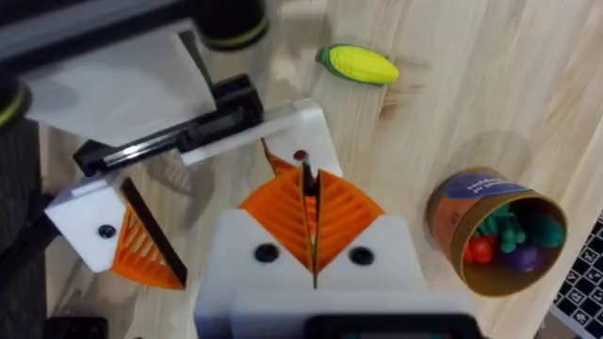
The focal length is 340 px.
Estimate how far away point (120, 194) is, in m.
0.209
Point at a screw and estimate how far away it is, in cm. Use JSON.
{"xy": [267, 250], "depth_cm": 14.2}
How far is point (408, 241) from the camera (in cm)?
14.8
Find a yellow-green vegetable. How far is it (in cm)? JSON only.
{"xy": [359, 65], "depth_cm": 36.0}
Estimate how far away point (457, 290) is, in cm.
54.7
